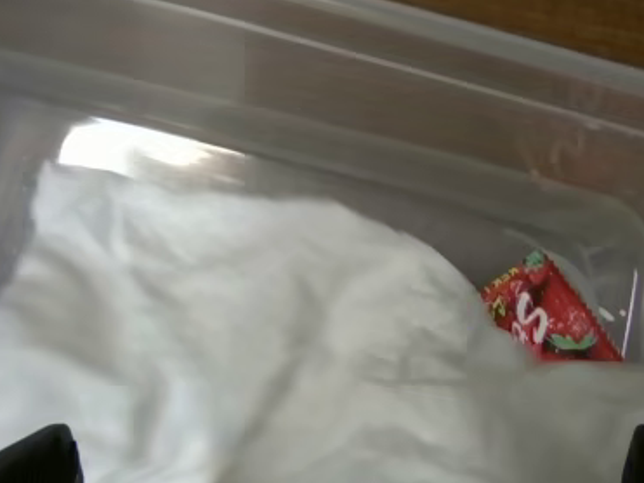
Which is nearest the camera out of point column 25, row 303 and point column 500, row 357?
point column 500, row 357

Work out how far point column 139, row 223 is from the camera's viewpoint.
approximately 0.208 meters

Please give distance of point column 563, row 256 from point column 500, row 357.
approximately 0.055 meters

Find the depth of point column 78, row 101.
approximately 0.215 meters

